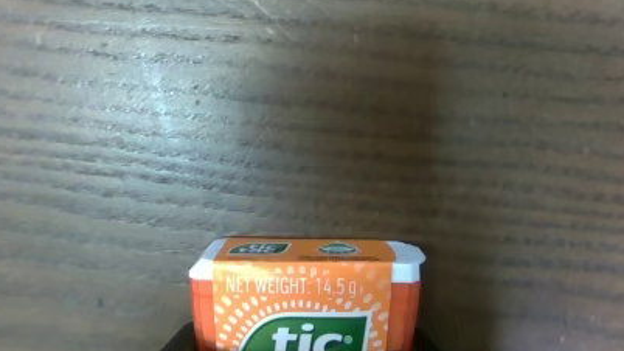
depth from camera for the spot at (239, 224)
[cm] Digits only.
9.7
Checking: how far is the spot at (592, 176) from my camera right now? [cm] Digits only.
10.0
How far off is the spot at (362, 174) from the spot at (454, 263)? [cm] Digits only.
2.5
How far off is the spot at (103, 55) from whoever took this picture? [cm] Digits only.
9.2
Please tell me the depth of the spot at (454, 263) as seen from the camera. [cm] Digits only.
10.0
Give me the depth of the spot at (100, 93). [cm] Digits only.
9.3
